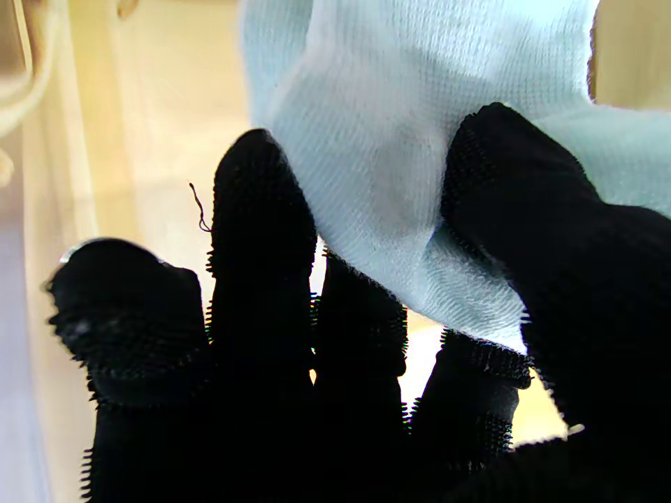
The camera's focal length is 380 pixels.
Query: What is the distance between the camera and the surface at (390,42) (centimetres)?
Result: 9.8 centimetres.
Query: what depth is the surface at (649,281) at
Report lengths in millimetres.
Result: 50 millimetres.
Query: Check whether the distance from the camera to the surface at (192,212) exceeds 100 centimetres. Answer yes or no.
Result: No.
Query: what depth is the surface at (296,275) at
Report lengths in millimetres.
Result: 97 millimetres.
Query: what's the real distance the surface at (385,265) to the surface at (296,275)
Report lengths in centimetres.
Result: 2.2 centimetres.
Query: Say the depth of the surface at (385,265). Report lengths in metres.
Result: 0.096 metres.
